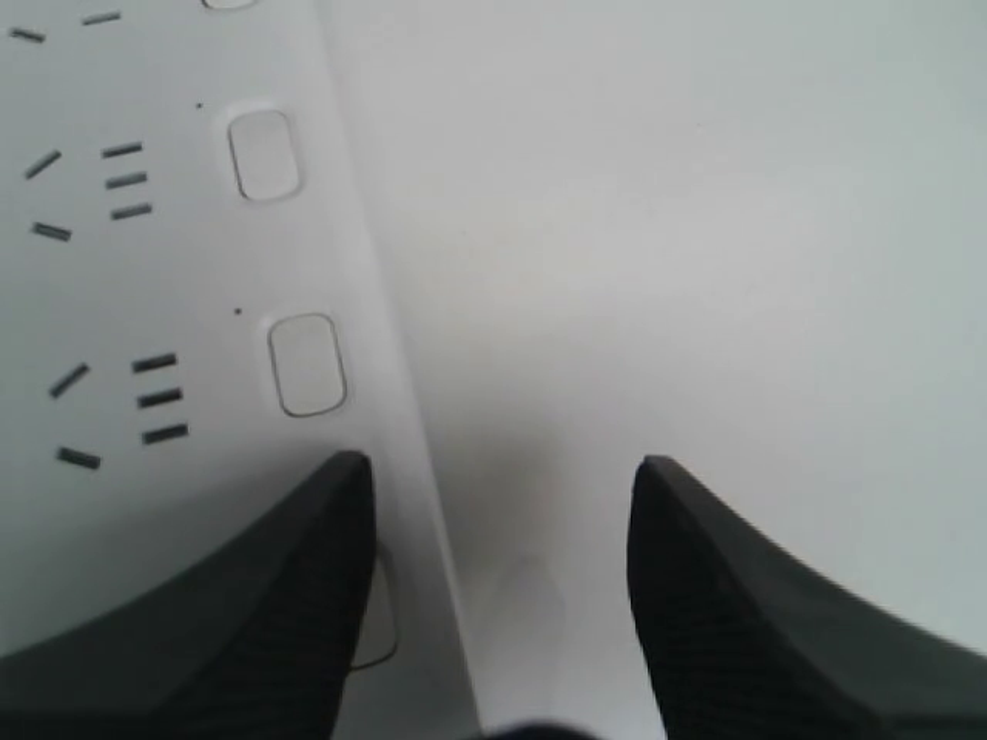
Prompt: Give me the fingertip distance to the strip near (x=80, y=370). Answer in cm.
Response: 7.5 centimeters.

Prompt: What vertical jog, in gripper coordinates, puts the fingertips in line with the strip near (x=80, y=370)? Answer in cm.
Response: Up 2.4 centimeters.

